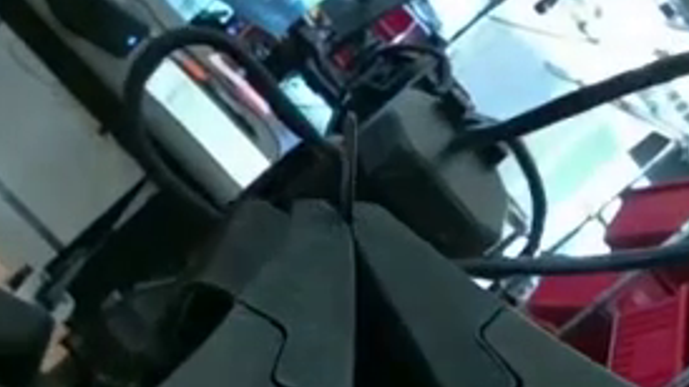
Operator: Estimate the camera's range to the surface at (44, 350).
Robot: About 0.237 metres
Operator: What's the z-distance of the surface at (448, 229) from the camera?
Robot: About 0.257 metres
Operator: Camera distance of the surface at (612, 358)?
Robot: About 2.301 metres
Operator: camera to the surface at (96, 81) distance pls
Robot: About 0.922 metres
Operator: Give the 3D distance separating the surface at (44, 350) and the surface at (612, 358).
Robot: About 2.245 metres
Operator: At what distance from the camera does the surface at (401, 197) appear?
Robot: About 0.257 metres
